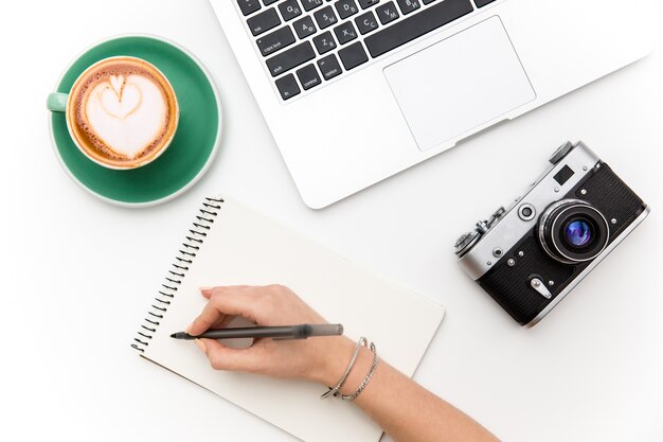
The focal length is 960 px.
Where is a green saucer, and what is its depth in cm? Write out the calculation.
Location: (183, 143)
Endpoints: (111, 202), (187, 52)
Span in pixels = √((187 - 111)² + (202 - 52)²) = 168 px
Real span ≈ 14.3 cm
Distance from the camera = focal length × real span / span in pixels = 960 × 14.3 / 168 = 81.7 cm
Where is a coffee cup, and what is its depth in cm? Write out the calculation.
Location: (120, 112)
Endpoints: (48, 98), (177, 123)
Span in pixels = √((177 - 48)² + (123 - 98)²) = 131 px
Real span ≈ 10.7 cm
Distance from the camera = focal length × real span / span in pixels = 960 × 10.7 / 131 = 78.4 cm
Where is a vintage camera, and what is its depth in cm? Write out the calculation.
Location: (551, 233)
Endpoints: (487, 290), (616, 176)
Span in pixels = √((616 - 487)² + (290 - 176)²) = 172 px
Real span ≈ 14.4 cm
Distance from the camera = focal length × real span / span in pixels = 960 × 14.4 / 172 = 80.4 cm
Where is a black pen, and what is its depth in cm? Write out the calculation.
Location: (268, 333)
Endpoints: (171, 335), (342, 329)
Span in pixels = √((342 - 171)² + (335 - 329)²) = 171 px
Real span ≈ 13.1 cm
Distance from the camera = focal length × real span / span in pixels = 960 × 13.1 / 171 = 73.5 cm
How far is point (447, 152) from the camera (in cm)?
83.8
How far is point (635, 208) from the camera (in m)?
0.804
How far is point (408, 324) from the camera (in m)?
0.839
